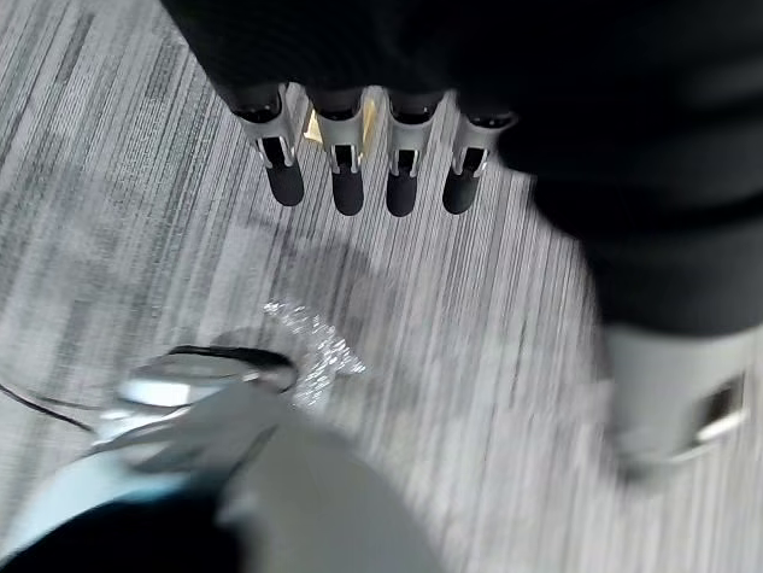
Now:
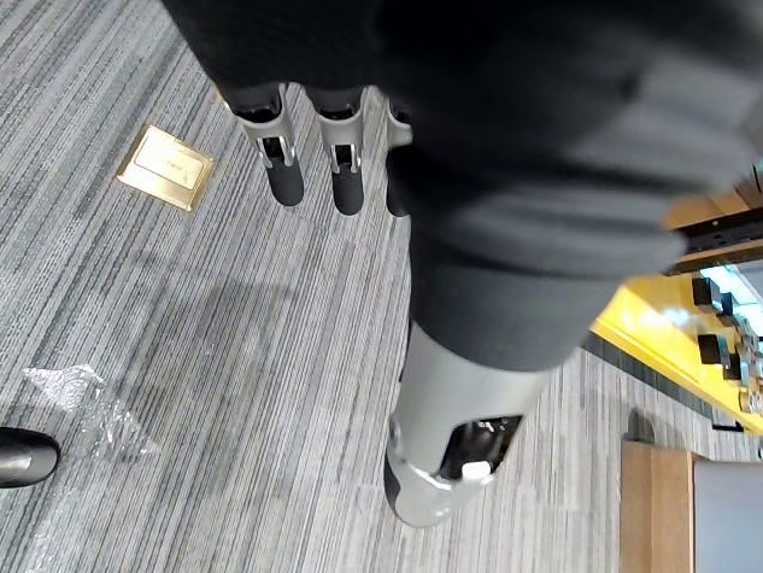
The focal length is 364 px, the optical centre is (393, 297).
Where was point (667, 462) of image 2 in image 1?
out of view
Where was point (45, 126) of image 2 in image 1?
hidden
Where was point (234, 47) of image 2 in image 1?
on the gripper
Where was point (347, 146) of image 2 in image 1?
on the gripper
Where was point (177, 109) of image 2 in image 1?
hidden
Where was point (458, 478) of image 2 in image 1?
on the gripper
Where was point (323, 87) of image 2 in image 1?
on the gripper
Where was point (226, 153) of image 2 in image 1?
hidden
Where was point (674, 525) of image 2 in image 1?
out of view
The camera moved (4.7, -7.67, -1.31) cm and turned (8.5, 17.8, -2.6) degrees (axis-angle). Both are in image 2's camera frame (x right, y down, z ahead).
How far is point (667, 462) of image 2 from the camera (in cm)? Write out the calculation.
Match in image 1: out of view, so can't triangulate
Estimated depth ≈ 121.7 cm
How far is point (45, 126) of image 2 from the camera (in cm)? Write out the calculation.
Match in image 1: hidden, so can't triangulate
Estimated depth ≈ 53.2 cm
